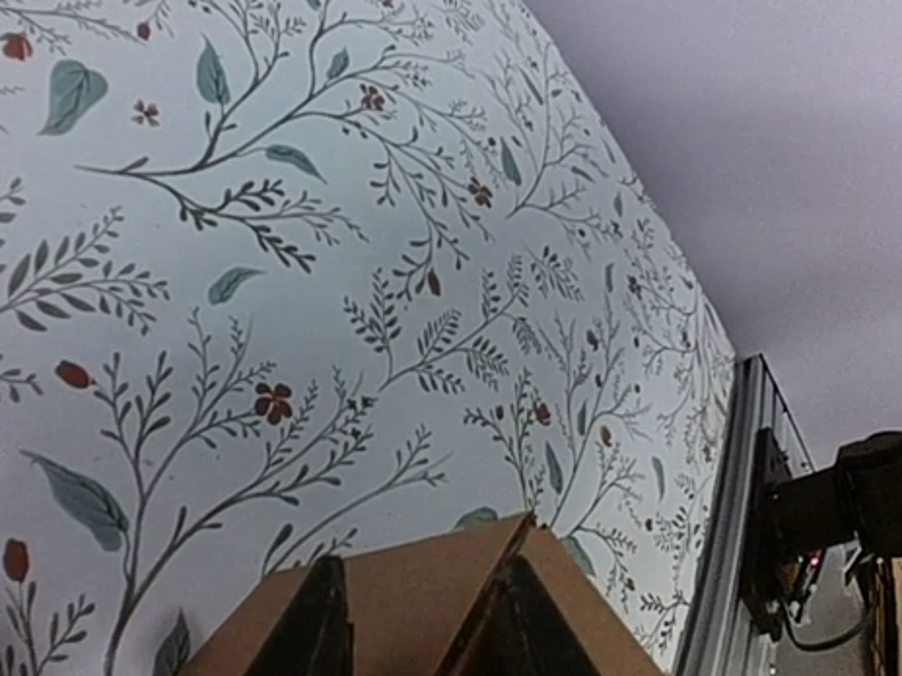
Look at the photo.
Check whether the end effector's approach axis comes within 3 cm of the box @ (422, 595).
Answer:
yes
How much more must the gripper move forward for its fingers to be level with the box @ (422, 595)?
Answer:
About 0.7 cm, forward only.
